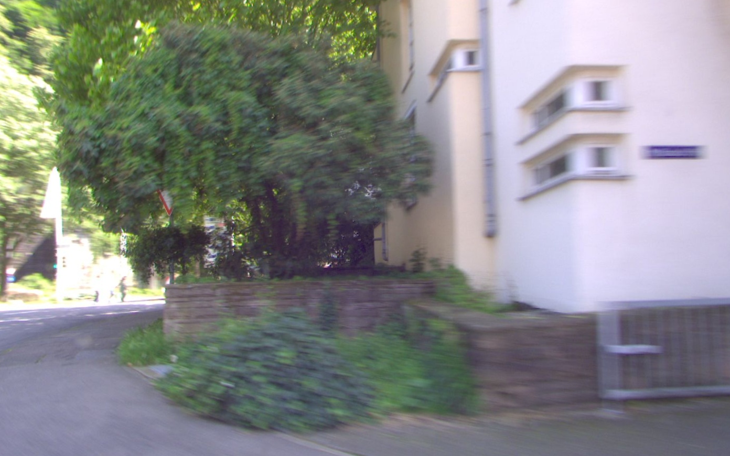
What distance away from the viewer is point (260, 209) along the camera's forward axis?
9853 mm

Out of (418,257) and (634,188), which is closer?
(634,188)

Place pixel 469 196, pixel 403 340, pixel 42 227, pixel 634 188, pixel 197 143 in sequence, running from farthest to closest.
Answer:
pixel 42 227, pixel 469 196, pixel 197 143, pixel 403 340, pixel 634 188

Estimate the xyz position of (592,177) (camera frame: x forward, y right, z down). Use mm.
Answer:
(6018, 2573, -541)

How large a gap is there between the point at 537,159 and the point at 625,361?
3167 mm

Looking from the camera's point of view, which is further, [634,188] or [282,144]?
[282,144]

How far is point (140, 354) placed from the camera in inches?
269

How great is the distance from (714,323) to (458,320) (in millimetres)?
2325

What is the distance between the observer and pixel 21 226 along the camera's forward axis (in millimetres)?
41832

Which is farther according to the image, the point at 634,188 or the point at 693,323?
the point at 634,188

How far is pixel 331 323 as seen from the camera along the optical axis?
25.5 ft

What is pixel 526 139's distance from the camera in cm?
741

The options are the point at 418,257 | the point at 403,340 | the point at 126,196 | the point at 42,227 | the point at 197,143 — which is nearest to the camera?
the point at 403,340

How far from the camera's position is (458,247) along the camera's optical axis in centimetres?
830

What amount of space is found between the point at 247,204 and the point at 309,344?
5.31 meters

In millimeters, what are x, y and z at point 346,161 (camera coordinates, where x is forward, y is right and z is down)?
(7417, -272, -911)

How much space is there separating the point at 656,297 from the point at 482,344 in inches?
102

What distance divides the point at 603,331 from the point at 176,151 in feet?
19.7

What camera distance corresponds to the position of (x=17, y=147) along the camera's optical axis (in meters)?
38.4

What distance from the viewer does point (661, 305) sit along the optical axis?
5.92 metres

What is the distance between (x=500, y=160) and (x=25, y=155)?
43.0 metres

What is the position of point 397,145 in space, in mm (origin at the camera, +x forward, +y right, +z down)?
(7552, 463, -1133)

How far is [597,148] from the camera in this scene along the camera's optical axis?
622 cm
